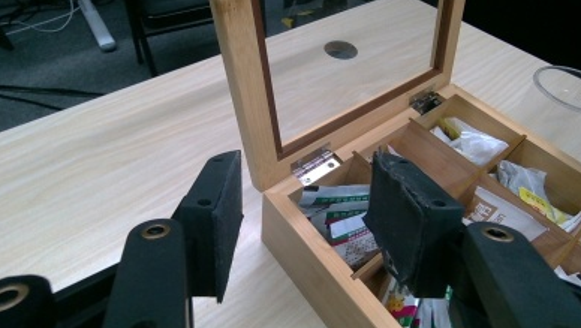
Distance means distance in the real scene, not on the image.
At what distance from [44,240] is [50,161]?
0.091 m

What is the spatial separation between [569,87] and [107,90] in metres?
1.444

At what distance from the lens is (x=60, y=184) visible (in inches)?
11.78

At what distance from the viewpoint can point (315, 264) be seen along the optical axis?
0.207 meters

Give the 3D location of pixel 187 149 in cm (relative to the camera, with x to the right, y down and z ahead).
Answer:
(-10.9, -1.6, 34.0)

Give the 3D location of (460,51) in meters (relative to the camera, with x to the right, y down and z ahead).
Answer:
(0.258, -0.171, 0.499)

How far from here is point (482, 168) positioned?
0.830 ft

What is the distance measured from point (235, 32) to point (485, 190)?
0.211 m

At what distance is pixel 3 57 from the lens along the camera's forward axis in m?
1.389

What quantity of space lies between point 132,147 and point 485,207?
12.91 inches

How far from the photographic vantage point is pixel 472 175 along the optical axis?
0.253 m

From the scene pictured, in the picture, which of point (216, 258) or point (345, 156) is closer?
point (216, 258)

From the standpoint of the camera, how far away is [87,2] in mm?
1554

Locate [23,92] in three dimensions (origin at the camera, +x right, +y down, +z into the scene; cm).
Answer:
(-107.1, -28.8, 125.4)

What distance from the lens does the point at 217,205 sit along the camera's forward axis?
2.95 inches

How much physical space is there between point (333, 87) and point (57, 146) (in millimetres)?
290

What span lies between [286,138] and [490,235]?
0.170 metres

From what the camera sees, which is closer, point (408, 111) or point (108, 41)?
point (408, 111)

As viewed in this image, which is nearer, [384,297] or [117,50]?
[384,297]

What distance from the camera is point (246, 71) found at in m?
0.178

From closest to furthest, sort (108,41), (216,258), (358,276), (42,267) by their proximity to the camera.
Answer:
(216,258) → (358,276) → (42,267) → (108,41)

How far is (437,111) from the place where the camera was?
12.26 inches

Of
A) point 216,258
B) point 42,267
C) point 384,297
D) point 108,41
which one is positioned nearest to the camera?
point 216,258
